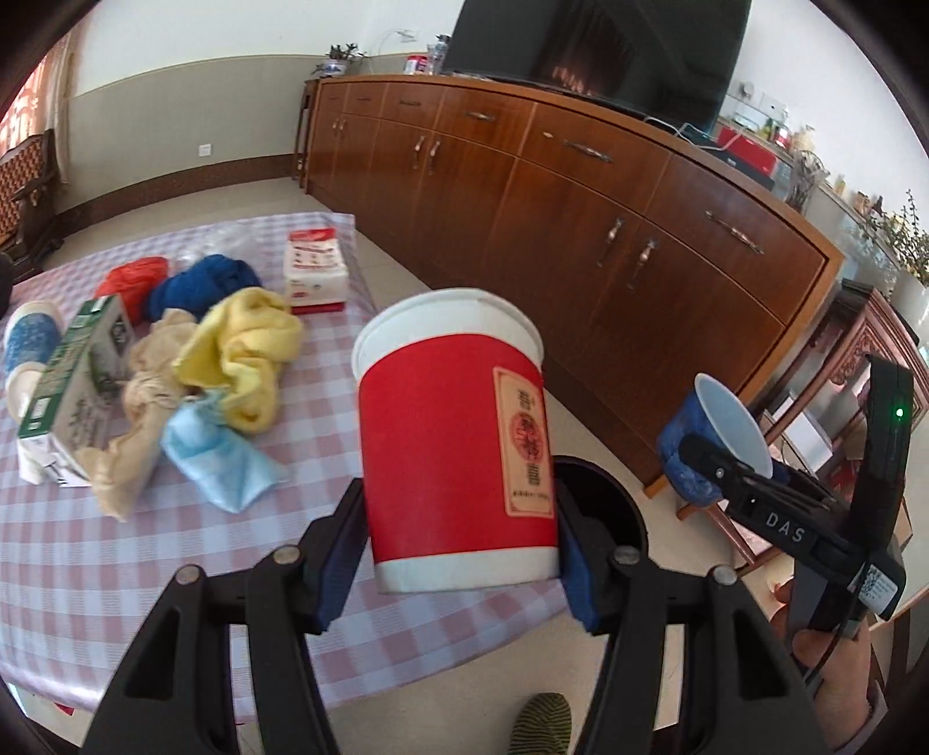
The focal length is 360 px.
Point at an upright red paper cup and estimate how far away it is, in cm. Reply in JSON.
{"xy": [456, 441], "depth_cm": 8.7}
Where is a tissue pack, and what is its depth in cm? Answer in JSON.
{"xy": [313, 279], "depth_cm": 25.0}
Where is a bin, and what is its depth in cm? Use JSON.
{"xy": [604, 505], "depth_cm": 53.6}
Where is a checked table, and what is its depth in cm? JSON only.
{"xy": [174, 540], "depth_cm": 12.8}
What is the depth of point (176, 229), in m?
1.274
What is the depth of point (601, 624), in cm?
5.9
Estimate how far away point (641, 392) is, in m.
0.774
